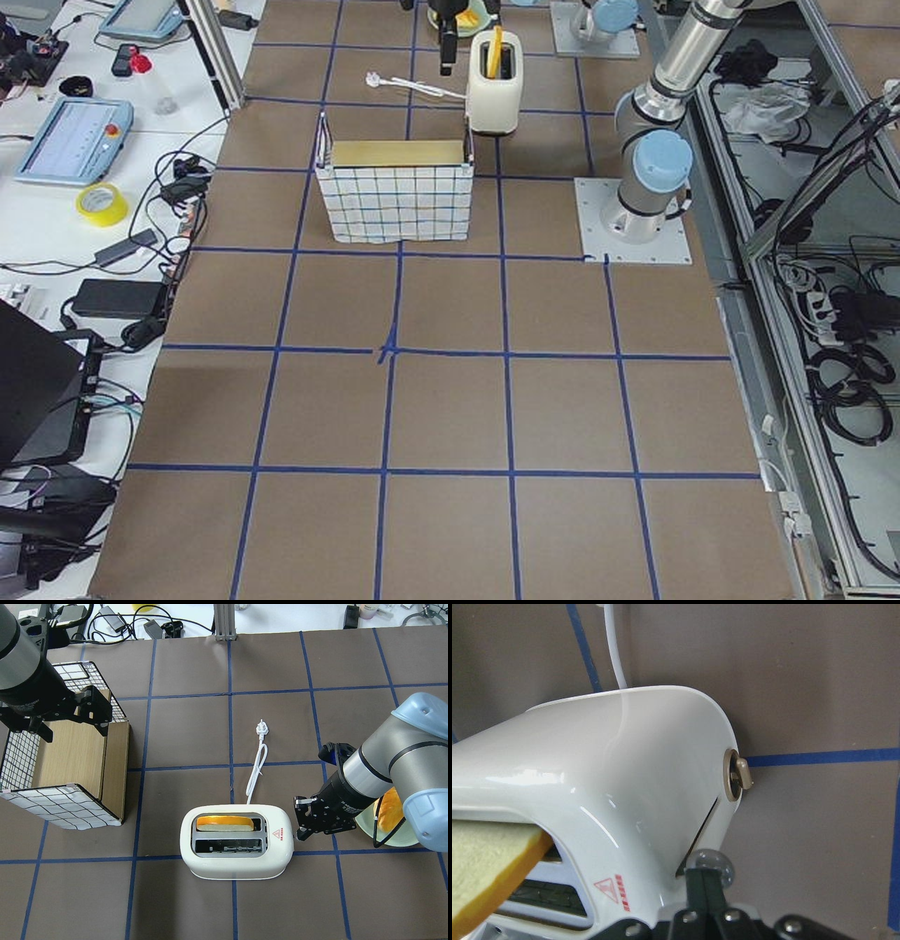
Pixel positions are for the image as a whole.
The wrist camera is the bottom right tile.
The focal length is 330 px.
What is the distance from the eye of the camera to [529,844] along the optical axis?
17.4cm

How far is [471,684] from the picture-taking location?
14.10 inches

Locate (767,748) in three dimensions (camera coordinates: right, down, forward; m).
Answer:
(0.074, -0.019, 0.269)

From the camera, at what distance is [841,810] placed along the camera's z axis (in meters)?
0.270

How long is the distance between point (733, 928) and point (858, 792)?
20.0 cm

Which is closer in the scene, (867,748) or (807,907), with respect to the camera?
(867,748)

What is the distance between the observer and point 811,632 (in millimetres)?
220

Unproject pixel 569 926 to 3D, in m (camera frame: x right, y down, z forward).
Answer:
(-0.068, 0.097, 0.204)

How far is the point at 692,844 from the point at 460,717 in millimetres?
359

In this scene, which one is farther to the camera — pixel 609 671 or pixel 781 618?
pixel 609 671

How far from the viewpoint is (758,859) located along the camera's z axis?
32.5cm

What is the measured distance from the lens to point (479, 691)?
35.9 cm

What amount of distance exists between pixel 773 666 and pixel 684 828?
0.470 feet

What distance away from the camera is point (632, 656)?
0.274 meters

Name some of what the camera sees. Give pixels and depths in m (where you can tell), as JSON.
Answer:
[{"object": "clear lever knob", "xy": [713, 866]}, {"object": "brown dial", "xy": [736, 776], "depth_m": 0.234}]

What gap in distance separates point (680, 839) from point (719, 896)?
0.042 metres

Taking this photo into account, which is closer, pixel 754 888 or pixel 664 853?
pixel 664 853

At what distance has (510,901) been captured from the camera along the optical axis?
22.0 centimetres
